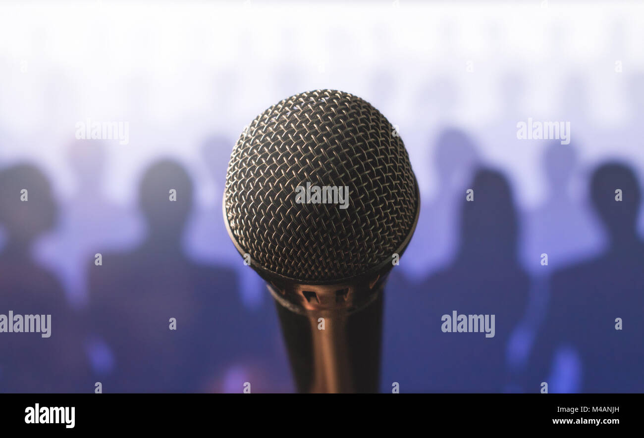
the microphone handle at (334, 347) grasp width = 2.8 cm
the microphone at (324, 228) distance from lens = 12.0 cm
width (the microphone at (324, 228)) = 5.1 cm
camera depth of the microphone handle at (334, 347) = 13.8 cm
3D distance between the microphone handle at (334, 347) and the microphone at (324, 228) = 4.1 cm
